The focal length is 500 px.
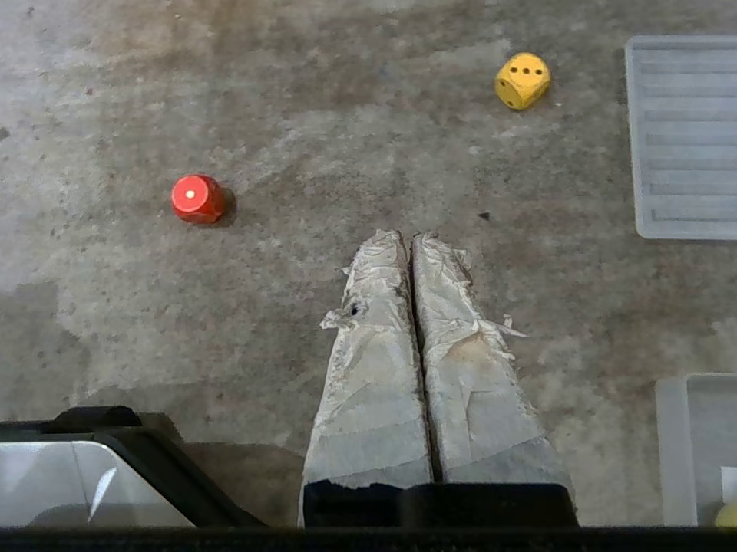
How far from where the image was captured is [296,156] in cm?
66.7

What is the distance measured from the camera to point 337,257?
641mm

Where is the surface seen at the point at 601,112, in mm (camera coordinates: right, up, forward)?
(305, 215, 654)

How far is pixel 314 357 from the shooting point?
62.3cm

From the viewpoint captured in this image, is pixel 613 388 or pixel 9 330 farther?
pixel 9 330

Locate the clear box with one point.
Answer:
[684,445]

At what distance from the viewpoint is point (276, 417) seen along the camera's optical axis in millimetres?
614

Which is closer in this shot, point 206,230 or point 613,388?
point 613,388

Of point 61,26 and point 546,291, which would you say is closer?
point 546,291

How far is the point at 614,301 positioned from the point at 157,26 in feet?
2.388

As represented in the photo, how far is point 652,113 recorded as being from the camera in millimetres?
649

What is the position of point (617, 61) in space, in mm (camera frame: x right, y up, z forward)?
(332, 286, 665)

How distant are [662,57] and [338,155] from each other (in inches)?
17.69

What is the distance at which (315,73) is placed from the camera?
0.685 meters

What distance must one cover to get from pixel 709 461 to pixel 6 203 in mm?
962

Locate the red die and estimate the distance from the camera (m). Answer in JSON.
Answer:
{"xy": [196, 198], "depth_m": 0.611}

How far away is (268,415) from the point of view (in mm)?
615

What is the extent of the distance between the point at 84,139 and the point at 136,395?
0.363 meters

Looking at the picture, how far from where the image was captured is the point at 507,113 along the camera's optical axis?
660 mm
